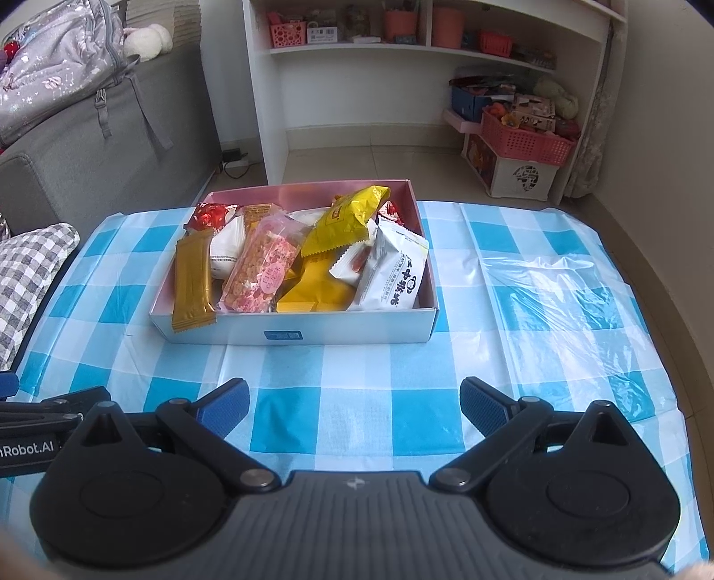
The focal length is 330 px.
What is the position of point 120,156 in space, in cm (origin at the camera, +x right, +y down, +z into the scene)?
(-48.6, -30.6, 51.3)

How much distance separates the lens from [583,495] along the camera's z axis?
4.3cm

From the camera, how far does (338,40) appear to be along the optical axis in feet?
2.624

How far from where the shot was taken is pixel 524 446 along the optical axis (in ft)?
0.218

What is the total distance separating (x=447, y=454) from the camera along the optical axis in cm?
22.4

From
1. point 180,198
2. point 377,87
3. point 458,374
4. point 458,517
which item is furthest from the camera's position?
point 377,87

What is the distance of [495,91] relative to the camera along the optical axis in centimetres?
86.0

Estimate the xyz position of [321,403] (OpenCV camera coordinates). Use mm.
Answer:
(-26, 78, 253)

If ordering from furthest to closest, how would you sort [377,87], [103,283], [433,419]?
1. [377,87]
2. [103,283]
3. [433,419]

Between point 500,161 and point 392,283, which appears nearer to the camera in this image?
point 392,283

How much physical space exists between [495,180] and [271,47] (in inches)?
32.48

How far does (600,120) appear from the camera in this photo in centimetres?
68.4

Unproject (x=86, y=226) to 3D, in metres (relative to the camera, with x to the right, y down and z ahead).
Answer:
(-0.485, -0.140, 0.445)

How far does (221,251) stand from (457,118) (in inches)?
41.53

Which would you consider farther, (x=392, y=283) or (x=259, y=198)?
(x=259, y=198)

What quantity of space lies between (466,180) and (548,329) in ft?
3.041

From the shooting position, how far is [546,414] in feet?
0.250

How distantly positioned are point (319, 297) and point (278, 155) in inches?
35.45

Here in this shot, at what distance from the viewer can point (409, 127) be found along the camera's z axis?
1173 millimetres

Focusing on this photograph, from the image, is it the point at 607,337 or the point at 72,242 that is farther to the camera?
the point at 72,242

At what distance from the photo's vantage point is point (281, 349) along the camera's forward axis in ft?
0.938

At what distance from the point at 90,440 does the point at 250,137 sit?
50.62 inches

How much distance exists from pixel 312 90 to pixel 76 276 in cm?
104.2
